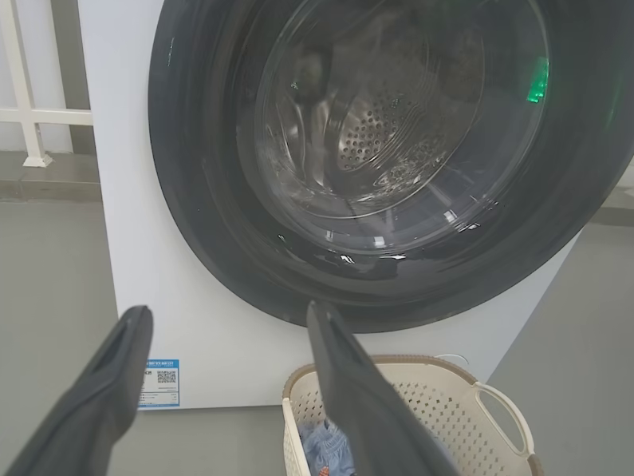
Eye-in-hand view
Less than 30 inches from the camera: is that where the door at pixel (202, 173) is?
Yes.

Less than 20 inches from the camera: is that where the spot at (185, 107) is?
Yes.

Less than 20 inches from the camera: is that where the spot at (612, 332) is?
No.

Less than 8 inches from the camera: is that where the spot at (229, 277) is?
No.

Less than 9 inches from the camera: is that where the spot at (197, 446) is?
No.

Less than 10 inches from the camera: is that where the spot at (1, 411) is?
No.

